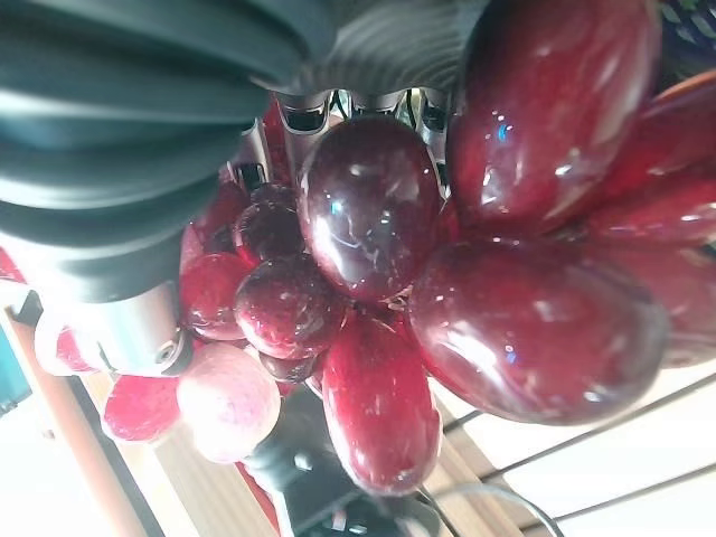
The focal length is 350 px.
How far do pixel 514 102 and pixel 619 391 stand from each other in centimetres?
5.4

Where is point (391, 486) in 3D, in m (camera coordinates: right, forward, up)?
(0.012, 0.085, -0.048)

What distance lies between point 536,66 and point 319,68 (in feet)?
0.12

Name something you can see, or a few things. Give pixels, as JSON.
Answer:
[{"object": "grapes", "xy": [370, 213]}]

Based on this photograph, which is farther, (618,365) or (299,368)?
(299,368)

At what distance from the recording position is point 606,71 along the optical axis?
0.06m

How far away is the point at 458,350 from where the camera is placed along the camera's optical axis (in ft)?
0.24

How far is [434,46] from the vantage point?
0.214ft

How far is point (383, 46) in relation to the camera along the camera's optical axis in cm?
6.2

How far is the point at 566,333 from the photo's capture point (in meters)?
0.06

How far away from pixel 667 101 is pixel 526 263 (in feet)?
0.12

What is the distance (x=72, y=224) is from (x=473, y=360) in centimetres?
7.6

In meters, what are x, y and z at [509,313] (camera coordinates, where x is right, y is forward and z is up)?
(0.032, 0.067, -0.005)

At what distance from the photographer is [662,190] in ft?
0.20

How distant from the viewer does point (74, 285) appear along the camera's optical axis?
0.223ft

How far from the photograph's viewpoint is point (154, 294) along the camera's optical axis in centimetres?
8.1

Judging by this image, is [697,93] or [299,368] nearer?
[697,93]

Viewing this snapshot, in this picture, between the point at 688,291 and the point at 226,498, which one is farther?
the point at 226,498
